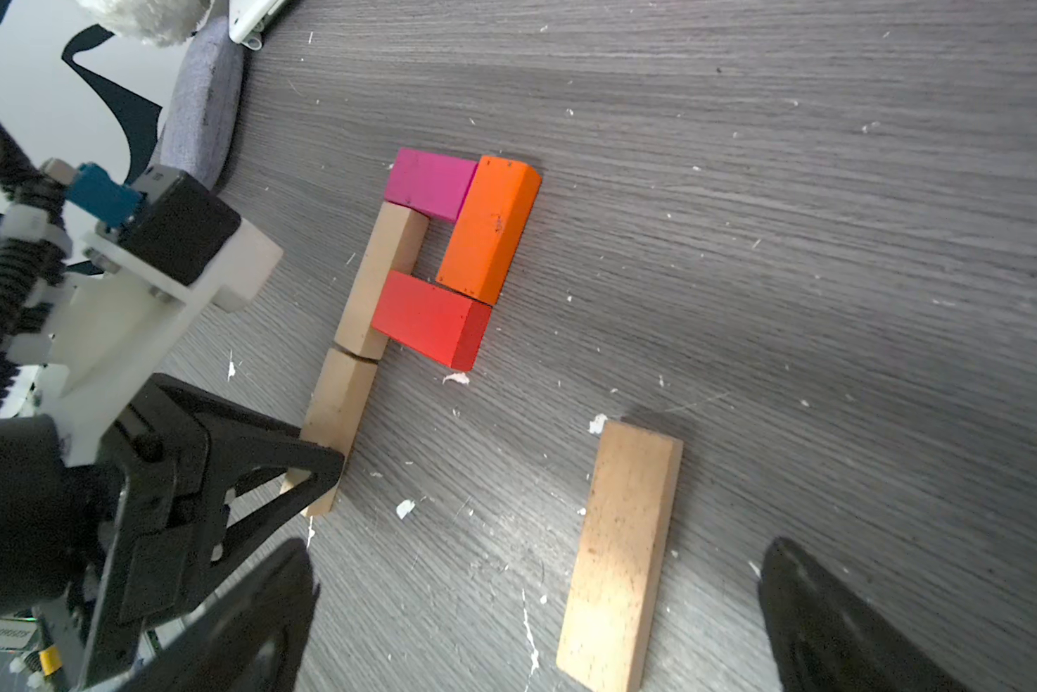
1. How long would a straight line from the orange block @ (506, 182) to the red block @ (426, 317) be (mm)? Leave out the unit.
68
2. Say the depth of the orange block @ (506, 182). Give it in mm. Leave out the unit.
211
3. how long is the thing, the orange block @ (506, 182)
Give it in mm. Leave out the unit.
59
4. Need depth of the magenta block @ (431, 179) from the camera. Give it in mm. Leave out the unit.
238
